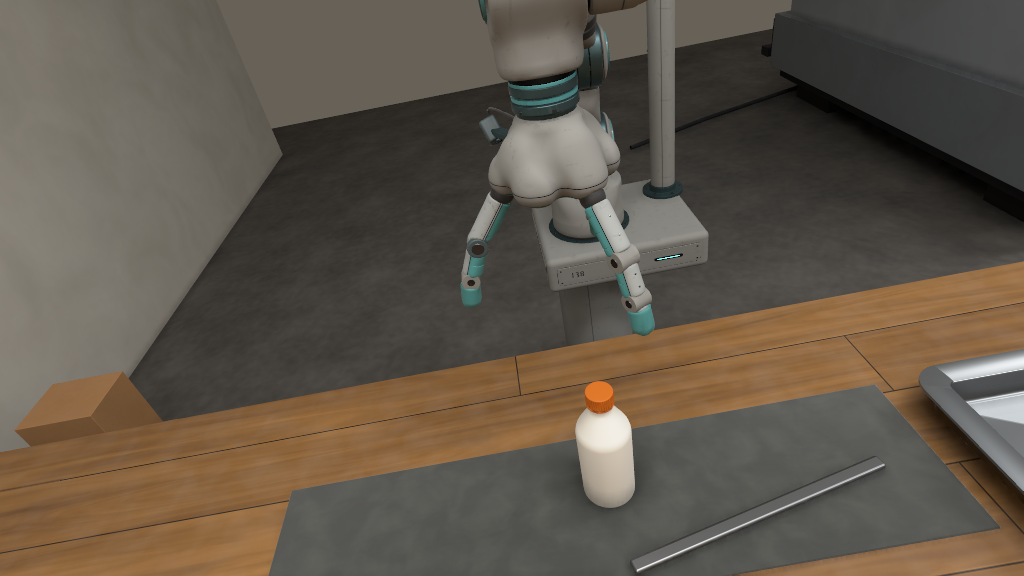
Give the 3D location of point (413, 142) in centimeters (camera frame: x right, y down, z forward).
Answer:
(-81.2, -119.9, 453.1)

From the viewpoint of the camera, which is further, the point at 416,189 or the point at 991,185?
the point at 416,189

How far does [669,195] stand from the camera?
47.90 inches

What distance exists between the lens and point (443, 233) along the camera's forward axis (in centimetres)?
317.5

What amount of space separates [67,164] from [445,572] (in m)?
2.733

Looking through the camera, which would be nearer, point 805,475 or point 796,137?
point 805,475

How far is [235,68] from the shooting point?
4.248m

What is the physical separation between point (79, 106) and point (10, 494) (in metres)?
2.378

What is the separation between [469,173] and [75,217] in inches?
86.51

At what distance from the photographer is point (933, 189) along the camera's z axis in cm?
269.4

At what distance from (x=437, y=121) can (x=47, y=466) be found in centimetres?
432.8

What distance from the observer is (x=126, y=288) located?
2.646 meters

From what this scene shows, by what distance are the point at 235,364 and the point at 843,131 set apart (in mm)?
3643

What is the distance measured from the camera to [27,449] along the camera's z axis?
3.192 ft

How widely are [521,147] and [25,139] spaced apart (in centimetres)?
270.7

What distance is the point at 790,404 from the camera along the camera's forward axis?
77.4cm

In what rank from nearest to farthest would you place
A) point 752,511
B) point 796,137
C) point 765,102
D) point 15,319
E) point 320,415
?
1. point 752,511
2. point 320,415
3. point 15,319
4. point 796,137
5. point 765,102

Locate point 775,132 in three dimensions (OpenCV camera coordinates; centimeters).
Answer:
(168.7, -99.5, 352.0)

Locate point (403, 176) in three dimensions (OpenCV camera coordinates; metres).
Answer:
(-0.784, -0.806, 3.974)

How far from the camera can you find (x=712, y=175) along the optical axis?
319.4 cm

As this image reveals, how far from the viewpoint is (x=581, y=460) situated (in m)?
0.666

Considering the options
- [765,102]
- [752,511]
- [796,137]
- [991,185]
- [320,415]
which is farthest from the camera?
[765,102]

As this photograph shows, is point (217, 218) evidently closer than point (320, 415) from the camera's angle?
No
